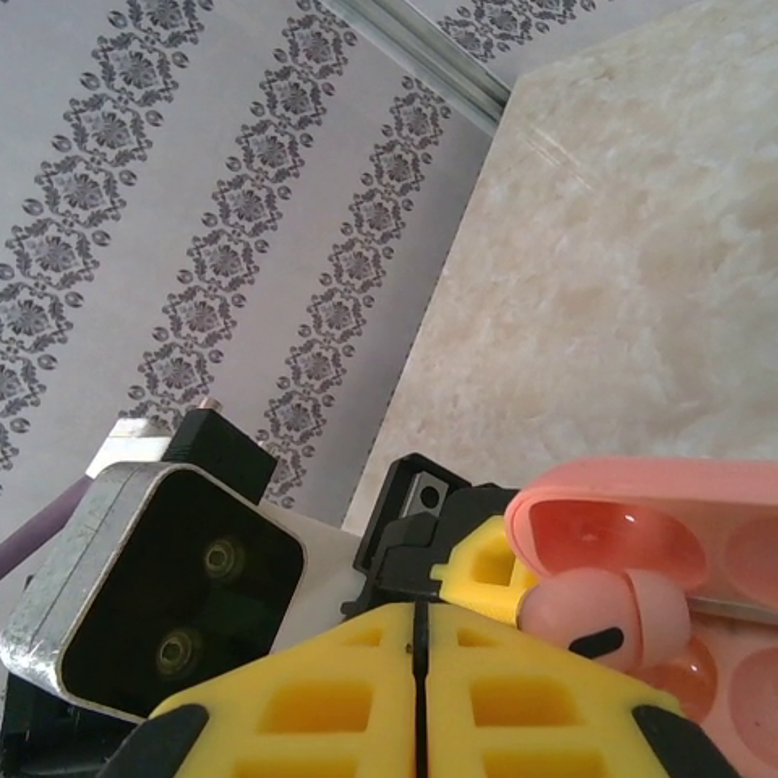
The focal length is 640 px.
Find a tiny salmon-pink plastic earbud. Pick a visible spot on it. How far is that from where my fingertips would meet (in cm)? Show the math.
Where the fingertips would meet: pixel (424, 636), depth ≈ 9.3 cm
Tiny salmon-pink plastic earbud: pixel (623, 619), depth ≈ 9.0 cm
Ahead = object depth - fingertip depth = 9.0 - 9.3 = -0.3 cm
Right of the fingertips ≈ 2.8 cm
Down from the fingertips ≈ -0.4 cm
Distance = √(ahead² + right² + down²) = √((-0.3)² + 2.8² + (-0.4)²) = 2.8 cm
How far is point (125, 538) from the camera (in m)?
0.107
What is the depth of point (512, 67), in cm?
69.2
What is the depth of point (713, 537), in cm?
7.9
